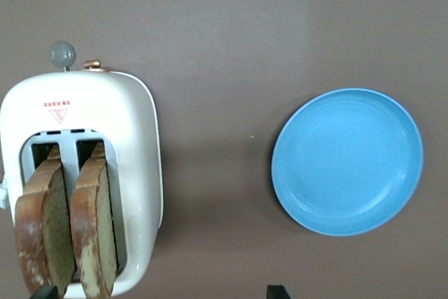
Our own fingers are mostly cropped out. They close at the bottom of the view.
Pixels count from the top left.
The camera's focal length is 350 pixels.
Q: How far across, left or right, is the slice @ (93, 232) from the jaws in centimetres?
A: left 5.7
Q: so is the blue plate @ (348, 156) left of the tool tip or what
(Y/N)
A: N
Q: Would the jaws have to travel up or down in the wrist-cam image to be aimed directly at the blue plate?
A: up
Q: In the direction the gripper is pointing, how far off is the blue plate in centimetres? Number only.
A: 31.7
